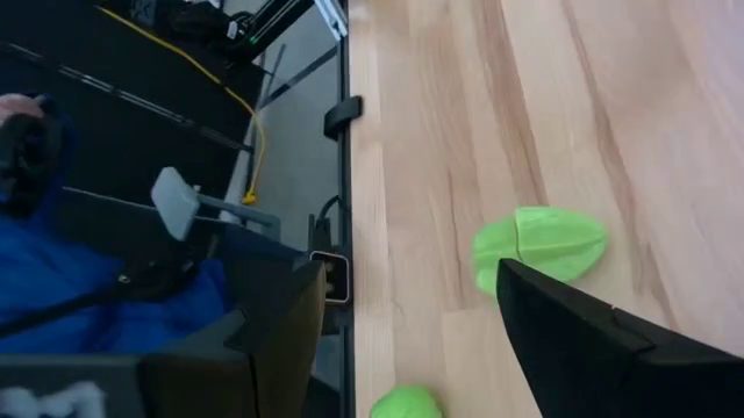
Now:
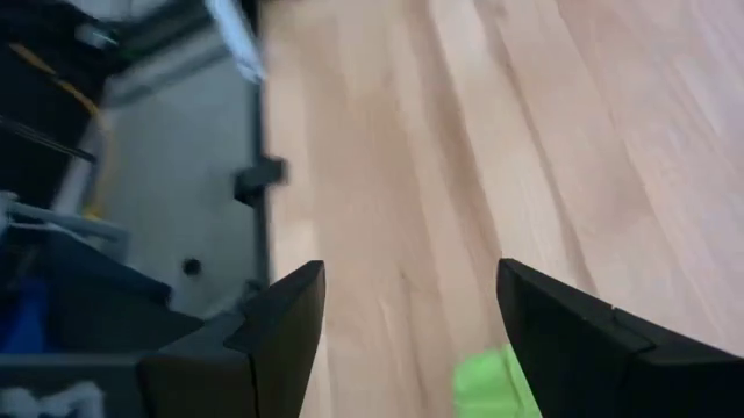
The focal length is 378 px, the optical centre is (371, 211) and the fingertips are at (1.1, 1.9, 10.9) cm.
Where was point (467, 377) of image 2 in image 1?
[485, 240]
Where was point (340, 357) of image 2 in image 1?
[396, 249]
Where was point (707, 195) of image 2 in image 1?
out of view
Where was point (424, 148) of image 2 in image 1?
[472, 63]
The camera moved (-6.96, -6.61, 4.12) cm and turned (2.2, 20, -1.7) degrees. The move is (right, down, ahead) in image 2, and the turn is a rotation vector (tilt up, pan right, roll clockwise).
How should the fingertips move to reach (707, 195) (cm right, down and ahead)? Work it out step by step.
In image 1: out of view, so can't triangulate
Depth by eye ≈ 22.1 cm
Right of the camera ≈ 19.9 cm
Down from the camera ≈ -1.0 cm
Offset = (right, down, depth) − fingertips = (19.9, -1.0, 22.1) − (1.1, 1.9, 10.9) = (18.8, -2.9, 11.2) cm
Between the fingers? no
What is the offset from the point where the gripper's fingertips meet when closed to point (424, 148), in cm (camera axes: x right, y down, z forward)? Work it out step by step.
In image 1: (472, 63)
Lens distortion: small
Without the rotation = (472, 63) rotated by (-2.2, -20, 1.7) degrees = (341, 85)
Disparity in x = 341 − 424 = -83 px
Pixels from centre = 341 − 371 = -30 px
Depth = (focal length × move right − pixels from centre × move ahead) / disparity = (378 × (-6.96) − (-30) × 4.12) / (-83) = (-2630.88 − (-123.6)) / (-83) = -2507.28 / (-83) = 30.2 cm
Right of the camera = (x − centre x) × depth / focal length = (424 − 371) × 30.2 / 378 = 4.2 cm
Down from the camera = (y − centre y) × depth / focal length = (148 − 211) × 30.2 / 378 = -5.0 cm
Offset = (right, down, depth) − fingertips = (4.2, -5.0, 30.2) − (1.1, 1.9, 10.9) = (3.1, -6.9, 19.3) cm
Between the fingers? no
